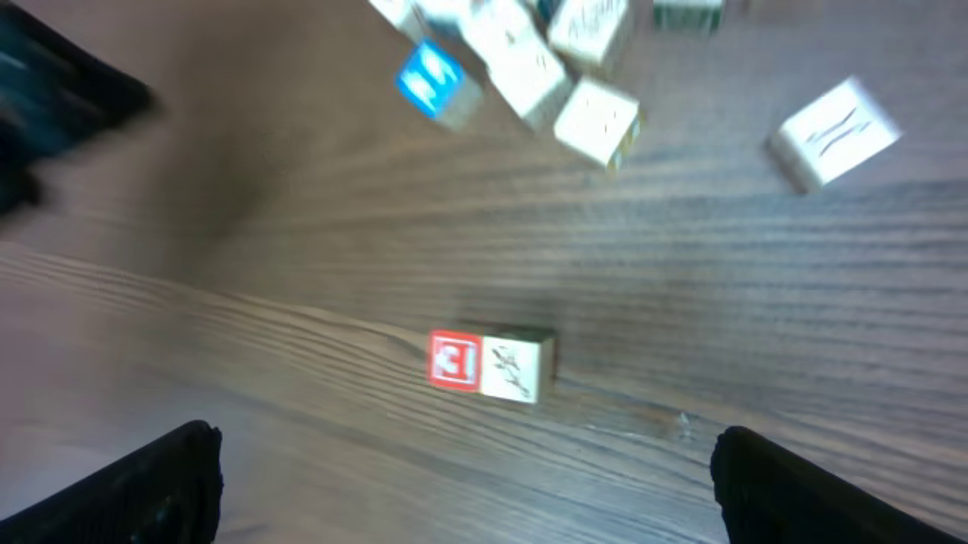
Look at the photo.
The pale printed cube @ [841, 129] within 14 inches of the fingers' ends? Yes
